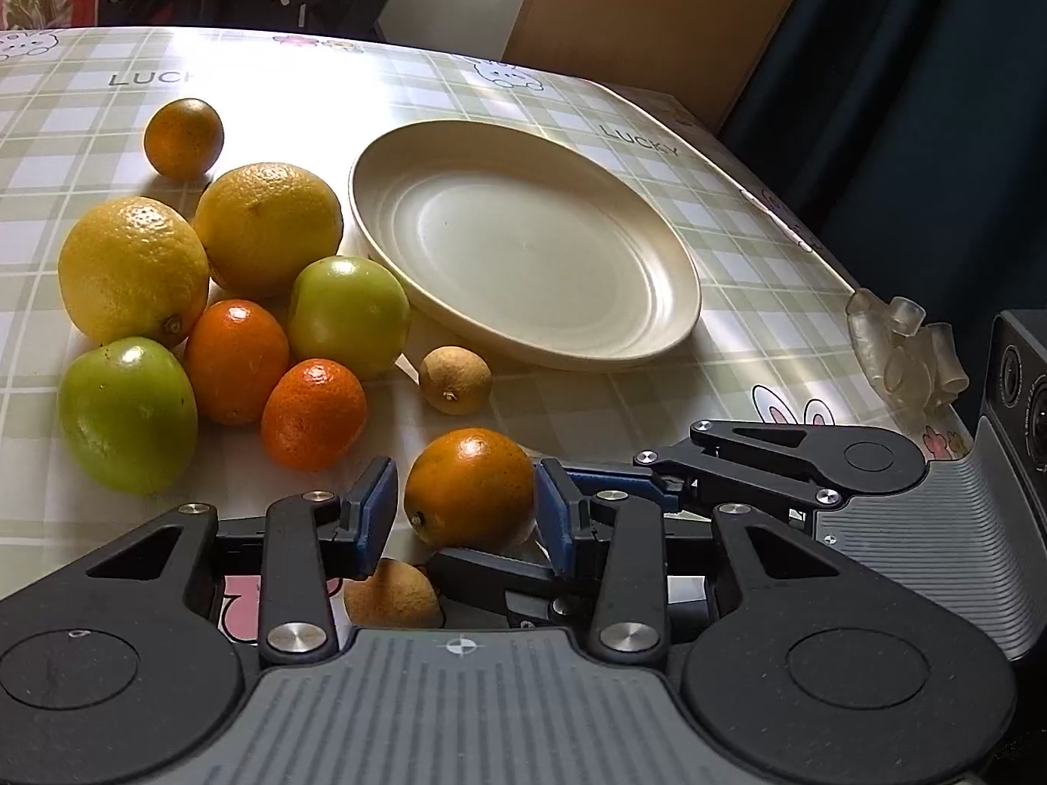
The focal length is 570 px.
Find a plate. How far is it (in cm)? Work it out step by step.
Pixel: (509, 238)
Opposite edges: (351, 174), (696, 318)
Span in pixels = √((696 − 351)² + (318 − 174)²) = 374 px
True span ≈ 19.0 cm
Distance from the camera = focal length × true span ÷ span in pixels = 570 × 19.0 ÷ 374 = 29.0 cm
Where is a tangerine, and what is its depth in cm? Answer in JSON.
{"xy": [312, 419], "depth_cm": 16.6}
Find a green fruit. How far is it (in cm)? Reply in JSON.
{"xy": [127, 412], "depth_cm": 13.7}
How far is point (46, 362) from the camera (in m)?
0.176
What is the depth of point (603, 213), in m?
0.353
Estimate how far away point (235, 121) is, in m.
0.322
